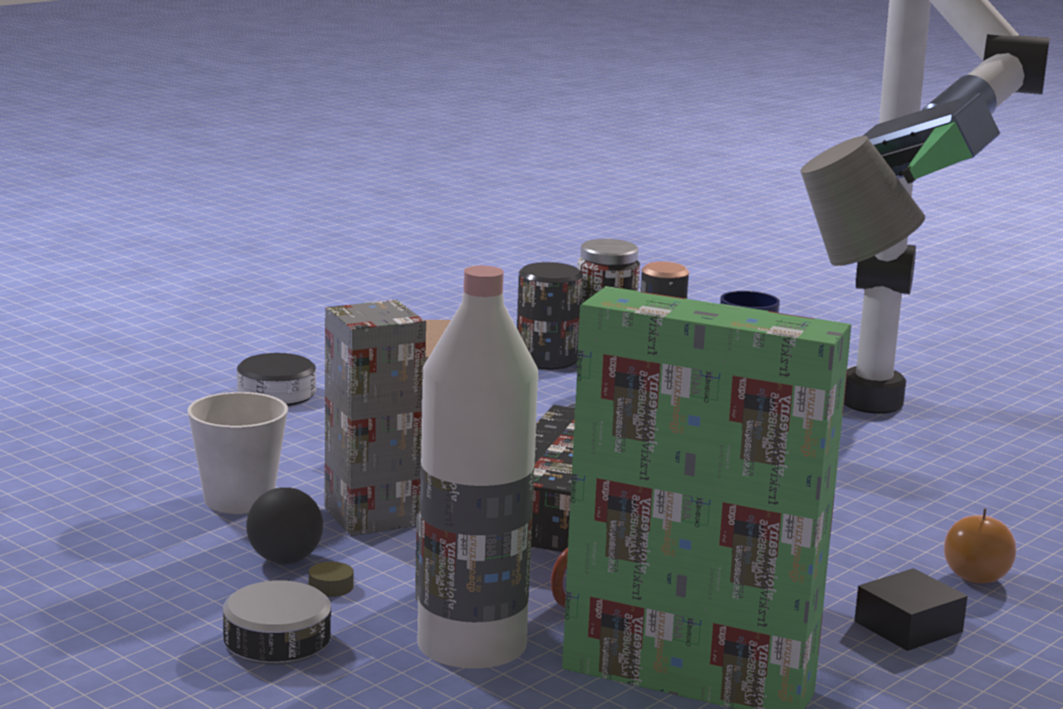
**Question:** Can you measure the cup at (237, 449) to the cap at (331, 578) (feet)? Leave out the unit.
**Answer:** 0.6

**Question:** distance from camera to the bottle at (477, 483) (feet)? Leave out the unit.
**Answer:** 4.6

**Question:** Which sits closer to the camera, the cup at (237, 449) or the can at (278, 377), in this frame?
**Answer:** cup

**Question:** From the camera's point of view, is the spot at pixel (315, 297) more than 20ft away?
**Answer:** nope

